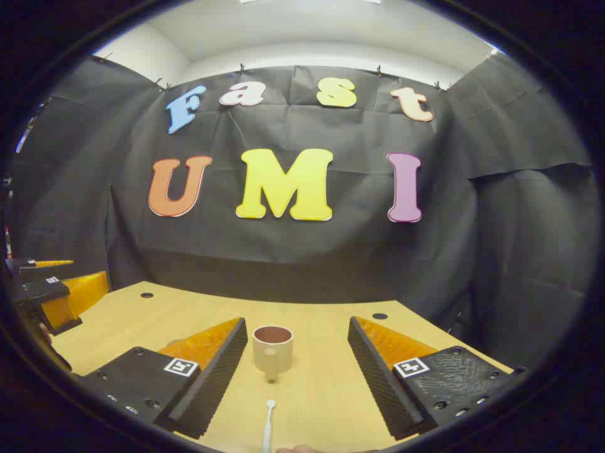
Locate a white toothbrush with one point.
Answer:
(268, 425)

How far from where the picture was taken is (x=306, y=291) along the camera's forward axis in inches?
27.93

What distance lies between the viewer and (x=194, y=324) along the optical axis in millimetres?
445

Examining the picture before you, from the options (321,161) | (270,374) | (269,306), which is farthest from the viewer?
(321,161)

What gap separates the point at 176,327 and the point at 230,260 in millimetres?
341

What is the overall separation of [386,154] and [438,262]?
551mm

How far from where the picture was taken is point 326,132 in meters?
0.743

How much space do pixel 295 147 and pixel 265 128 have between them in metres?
0.169

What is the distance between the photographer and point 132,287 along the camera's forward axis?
0.562 m

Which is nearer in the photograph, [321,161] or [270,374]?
[270,374]

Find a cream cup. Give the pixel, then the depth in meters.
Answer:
(272, 350), 0.275 meters

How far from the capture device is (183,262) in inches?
26.44

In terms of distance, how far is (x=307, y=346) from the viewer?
0.416 metres

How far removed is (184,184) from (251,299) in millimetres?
590

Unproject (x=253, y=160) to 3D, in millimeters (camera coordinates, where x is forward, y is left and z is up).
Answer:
(729, 191, 295)

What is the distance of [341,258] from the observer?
2.302 ft

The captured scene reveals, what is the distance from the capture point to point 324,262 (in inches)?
27.59

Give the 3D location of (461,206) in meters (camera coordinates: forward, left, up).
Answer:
(0.681, -0.707, 0.110)
